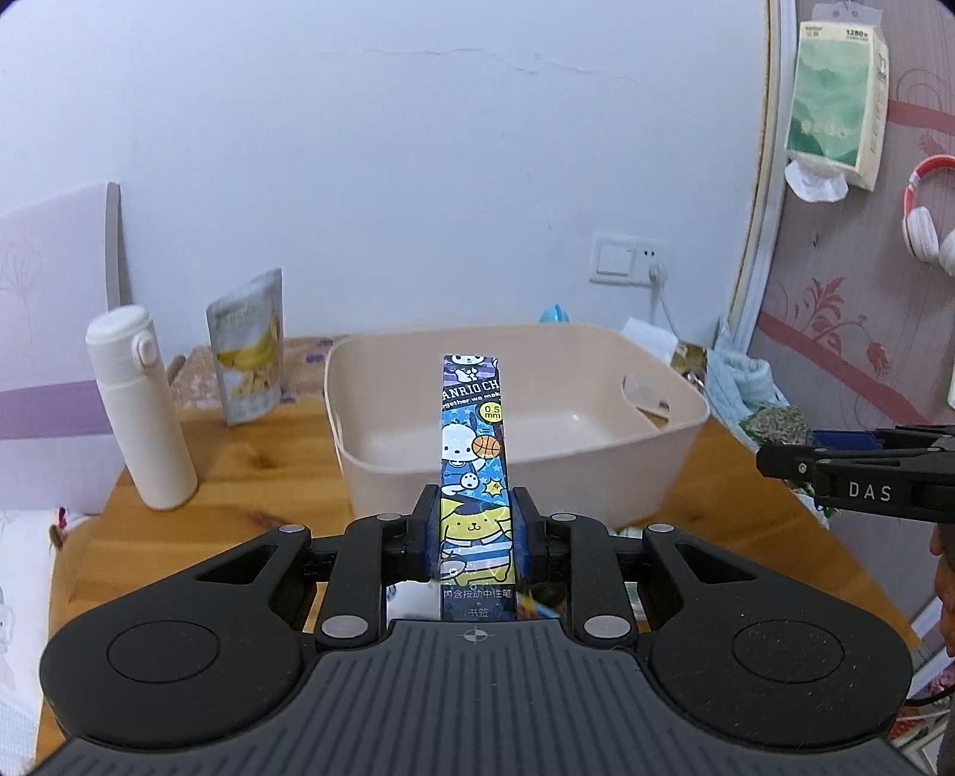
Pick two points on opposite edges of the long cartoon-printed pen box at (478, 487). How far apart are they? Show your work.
Real span ≈ 2.1 cm
Endpoints: (441, 488), (507, 487)
Span in pixels = sqrt((507 - 441)^2 + (488 - 487)^2) = 66 px
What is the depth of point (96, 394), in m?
0.50
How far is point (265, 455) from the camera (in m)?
0.42
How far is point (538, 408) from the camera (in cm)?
50.2
